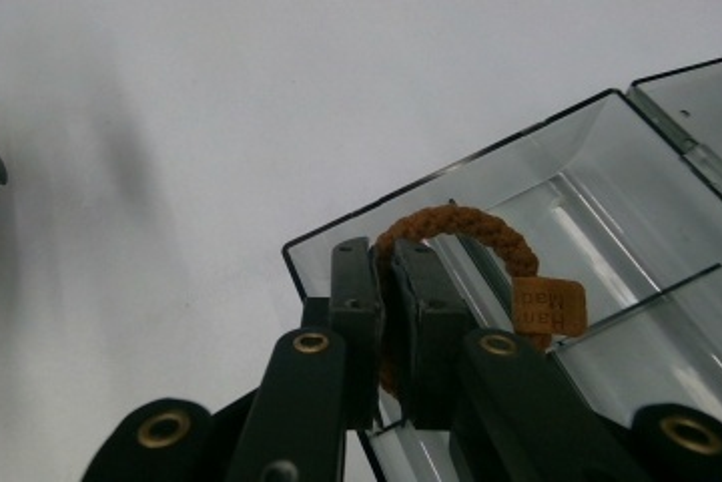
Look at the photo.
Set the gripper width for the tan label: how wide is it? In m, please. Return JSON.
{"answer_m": 0.013}
